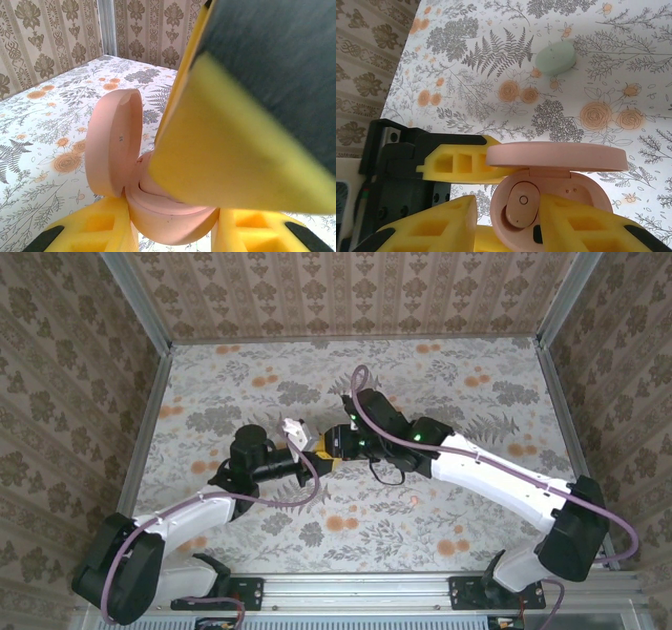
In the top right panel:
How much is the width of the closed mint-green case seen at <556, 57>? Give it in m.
roughly 0.059 m
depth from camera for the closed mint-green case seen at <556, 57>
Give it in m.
roughly 0.296 m
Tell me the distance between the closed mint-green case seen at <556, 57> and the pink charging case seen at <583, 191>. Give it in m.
roughly 0.237 m
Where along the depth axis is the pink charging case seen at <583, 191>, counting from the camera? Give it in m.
roughly 0.101 m
